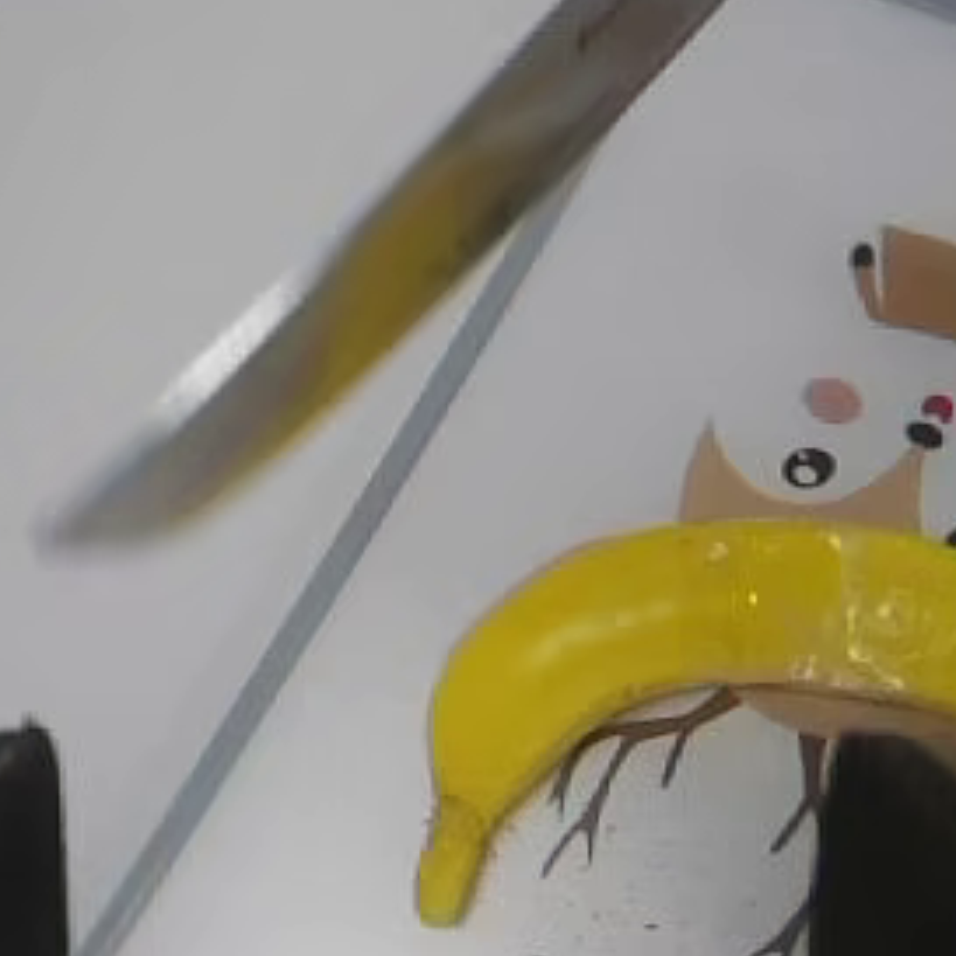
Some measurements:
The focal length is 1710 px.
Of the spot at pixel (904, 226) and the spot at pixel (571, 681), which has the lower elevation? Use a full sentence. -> Of the spot at pixel (904, 226) and the spot at pixel (571, 681), the spot at pixel (904, 226) is lower.
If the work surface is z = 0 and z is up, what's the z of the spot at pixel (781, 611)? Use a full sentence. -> Relative to the work surface, the height of the spot at pixel (781, 611) is 35 mm.
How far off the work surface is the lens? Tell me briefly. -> The camera is 391 mm above the work surface.
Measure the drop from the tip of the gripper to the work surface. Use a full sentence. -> The tool tip's height over the work surface is 270 mm.
